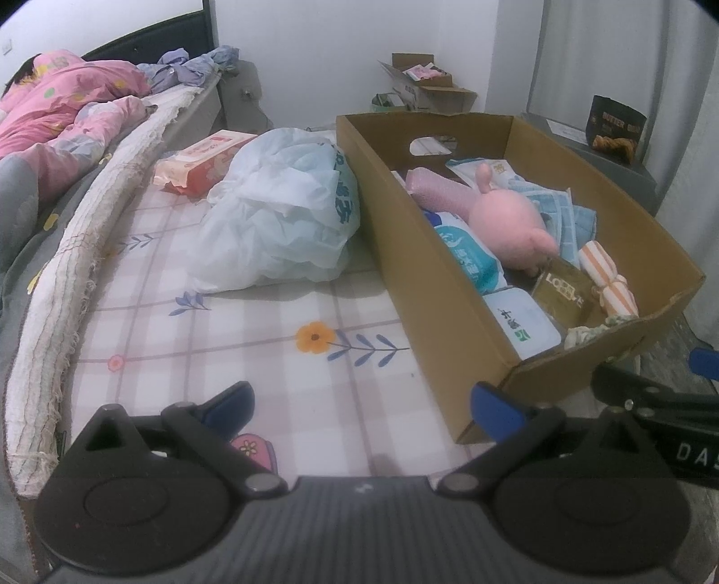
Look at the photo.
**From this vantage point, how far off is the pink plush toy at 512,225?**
Approximately 29.7 centimetres.

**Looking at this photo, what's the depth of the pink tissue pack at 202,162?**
Approximately 44.7 centimetres.

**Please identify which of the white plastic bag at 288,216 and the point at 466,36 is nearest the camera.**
The white plastic bag at 288,216.

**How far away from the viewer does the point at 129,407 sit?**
Approximately 24.9 centimetres.

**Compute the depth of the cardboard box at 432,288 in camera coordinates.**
Approximately 22.9 centimetres.

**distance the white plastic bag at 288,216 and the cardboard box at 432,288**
Approximately 14.0 centimetres.

